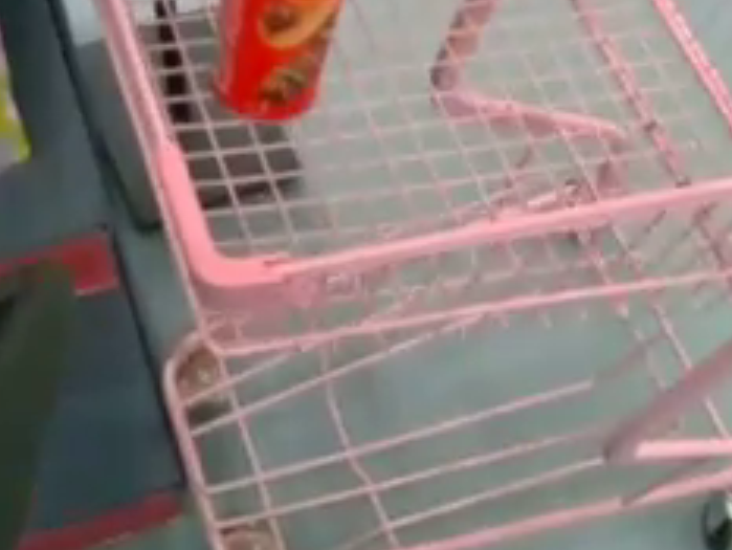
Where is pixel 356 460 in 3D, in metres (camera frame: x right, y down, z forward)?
(-0.012, 0.207, 1.129)

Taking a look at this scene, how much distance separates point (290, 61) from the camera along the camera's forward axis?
59.3 centimetres

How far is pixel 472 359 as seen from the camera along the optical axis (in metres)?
1.216

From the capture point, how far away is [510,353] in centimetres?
122.3

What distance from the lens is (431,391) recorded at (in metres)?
1.195

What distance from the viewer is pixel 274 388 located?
3.765 feet

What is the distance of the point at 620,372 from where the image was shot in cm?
119.4

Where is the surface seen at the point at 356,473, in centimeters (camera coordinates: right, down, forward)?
(-1.2, 22.0, 112.3)

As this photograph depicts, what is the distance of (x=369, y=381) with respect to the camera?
119.1cm

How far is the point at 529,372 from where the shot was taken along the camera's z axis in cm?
121.6

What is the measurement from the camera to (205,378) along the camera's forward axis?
111.3cm
